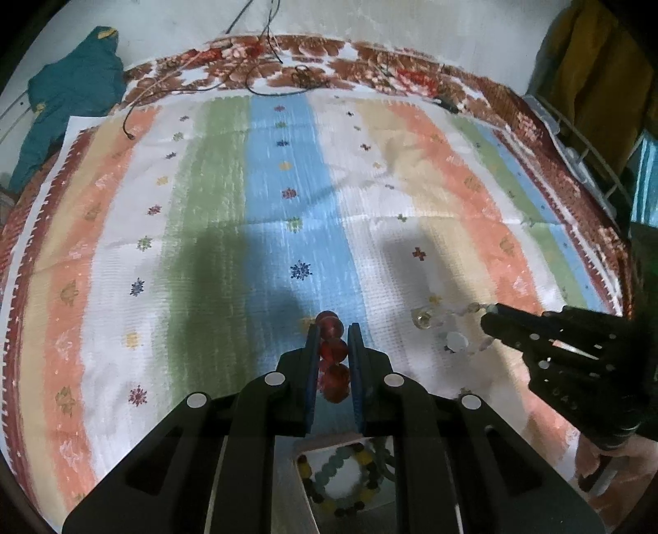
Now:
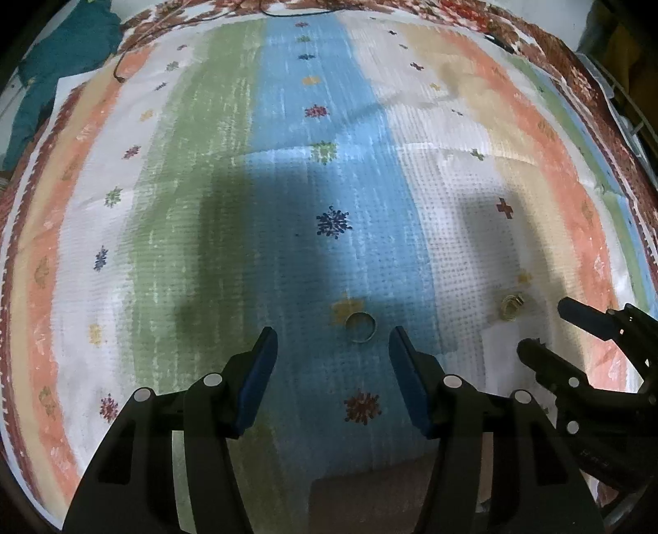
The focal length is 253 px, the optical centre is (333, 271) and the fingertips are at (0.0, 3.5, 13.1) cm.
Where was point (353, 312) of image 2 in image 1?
[313, 324]
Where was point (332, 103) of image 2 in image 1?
[300, 187]
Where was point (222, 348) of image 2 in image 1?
[233, 346]
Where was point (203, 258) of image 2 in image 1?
[219, 291]
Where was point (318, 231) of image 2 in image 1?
[292, 276]
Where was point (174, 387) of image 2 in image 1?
[201, 374]
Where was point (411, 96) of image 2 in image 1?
[357, 176]
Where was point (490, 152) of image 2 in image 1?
[413, 214]
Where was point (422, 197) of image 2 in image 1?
[357, 252]
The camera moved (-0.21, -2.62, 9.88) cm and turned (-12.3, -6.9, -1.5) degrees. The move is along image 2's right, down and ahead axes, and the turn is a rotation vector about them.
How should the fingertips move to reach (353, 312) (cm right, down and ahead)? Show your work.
Same point in image 1: (313, 324)
Lens distortion: small
Corrected for the turn = (313, 324) rotated by (12.3, 6.9, 1.5) degrees = (343, 269)
Shift in y = 269 - 312 = -43 px
Pixels from centre = 269 - 271 = -2 px
Depth = (focal length · move down - pixels from centre · move ahead) / shift = (253 · (-2.62) - (-2) · 9.88) / (-43) = (-662.86 - (-19.76)) / (-43) = -643.1 / (-43) = 15.0 cm
Right of the camera = (x - centre x) · depth / focal length = (353 - 333) · 15.0 / 253 = 1.2 cm
Down from the camera = (y - centre y) · depth / focal length = (312 - 271) · 15.0 / 253 = 2.4 cm
From the fingertips = (right, down, depth) - fingertips = (1.2, 2.4, 15.0) - (0.0, 3.5, 13.1) = (1.2, -1.1, 1.9) cm
Between the fingers? no
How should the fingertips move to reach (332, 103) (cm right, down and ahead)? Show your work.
Same point in image 1: (300, 187)
Lens distortion: too large to triangulate
Depth ≈ 19.3 cm
Right of the camera ≈ -0.1 cm
Down from the camera ≈ -15.2 cm
From the fingertips = (right, down, depth) - fingertips = (-0.1, -15.2, 19.3) - (0.0, 3.5, 13.1) = (-0.1, -18.7, 6.2) cm
Between the fingers? no
